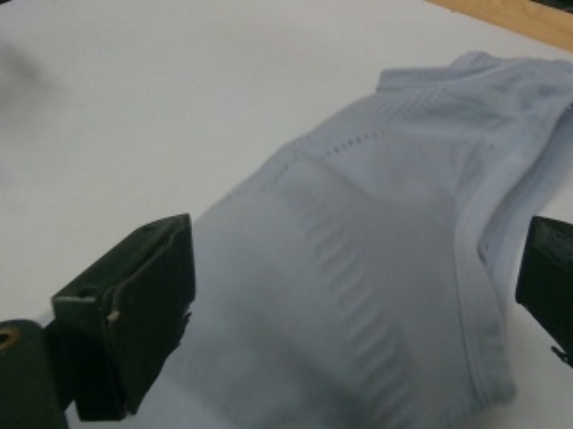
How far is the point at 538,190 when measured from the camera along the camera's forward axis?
21.2 cm

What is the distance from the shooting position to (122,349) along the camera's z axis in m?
0.066

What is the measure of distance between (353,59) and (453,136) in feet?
0.435

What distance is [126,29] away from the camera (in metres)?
0.391

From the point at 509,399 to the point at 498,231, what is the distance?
0.084 m

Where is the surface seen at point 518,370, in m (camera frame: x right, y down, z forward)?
(0.102, 0.069, 0.163)

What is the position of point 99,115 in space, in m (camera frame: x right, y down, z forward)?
(-0.145, -0.078, 0.314)

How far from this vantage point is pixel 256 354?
0.155 m

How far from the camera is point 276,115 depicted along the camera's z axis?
28.6 centimetres

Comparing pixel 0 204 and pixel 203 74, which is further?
pixel 203 74

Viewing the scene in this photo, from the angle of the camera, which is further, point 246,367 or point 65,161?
point 65,161

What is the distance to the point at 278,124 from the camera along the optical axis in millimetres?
279

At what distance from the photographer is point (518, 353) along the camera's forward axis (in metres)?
0.167

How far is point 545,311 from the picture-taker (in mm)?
80

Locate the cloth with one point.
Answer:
(366,269)

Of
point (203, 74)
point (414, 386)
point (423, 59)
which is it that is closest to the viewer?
point (414, 386)

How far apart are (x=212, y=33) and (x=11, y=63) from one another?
0.185 m

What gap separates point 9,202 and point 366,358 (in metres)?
0.253
